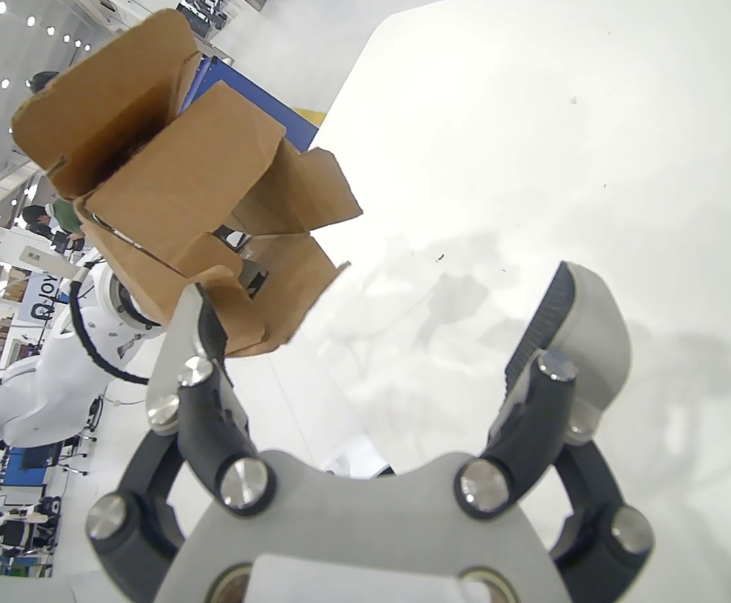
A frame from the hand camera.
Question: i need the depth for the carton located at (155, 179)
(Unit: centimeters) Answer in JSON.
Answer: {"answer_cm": 12.3}

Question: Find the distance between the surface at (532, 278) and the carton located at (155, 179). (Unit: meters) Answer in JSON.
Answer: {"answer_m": 0.294}

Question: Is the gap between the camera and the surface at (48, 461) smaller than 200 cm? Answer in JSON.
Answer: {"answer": false}

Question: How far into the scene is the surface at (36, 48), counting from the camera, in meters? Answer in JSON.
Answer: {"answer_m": 3.906}

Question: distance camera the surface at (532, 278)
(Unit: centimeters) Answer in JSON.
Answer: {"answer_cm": 29.4}

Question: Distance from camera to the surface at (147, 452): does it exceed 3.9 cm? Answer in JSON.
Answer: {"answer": true}

